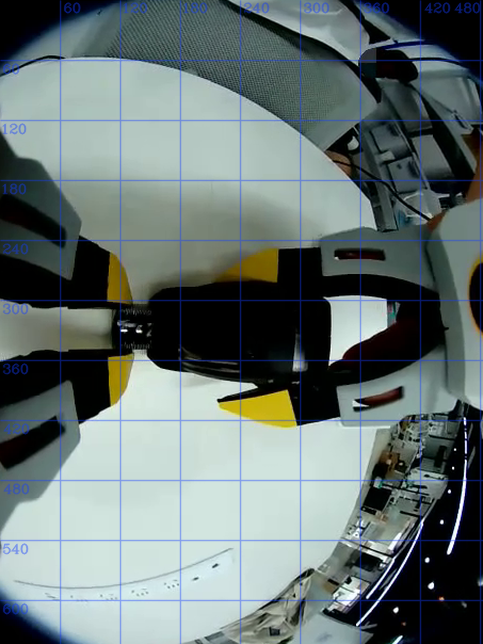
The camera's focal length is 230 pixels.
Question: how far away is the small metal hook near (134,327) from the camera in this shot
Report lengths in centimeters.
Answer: ~10.7 centimetres

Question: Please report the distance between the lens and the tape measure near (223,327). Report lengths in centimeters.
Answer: ~8.9 centimetres

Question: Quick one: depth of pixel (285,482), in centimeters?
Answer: ~21.6 centimetres

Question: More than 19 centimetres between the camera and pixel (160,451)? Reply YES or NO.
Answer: NO

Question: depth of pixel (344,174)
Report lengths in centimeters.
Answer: ~35.3 centimetres

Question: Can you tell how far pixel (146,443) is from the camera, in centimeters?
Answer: ~12.6 centimetres

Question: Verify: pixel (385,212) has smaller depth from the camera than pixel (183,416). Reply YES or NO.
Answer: NO

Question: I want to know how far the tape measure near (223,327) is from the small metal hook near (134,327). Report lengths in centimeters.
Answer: ~5.1 centimetres

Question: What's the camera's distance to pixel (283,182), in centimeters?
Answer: ~21.8 centimetres

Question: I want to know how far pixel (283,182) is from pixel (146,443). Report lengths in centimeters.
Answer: ~27.9 centimetres

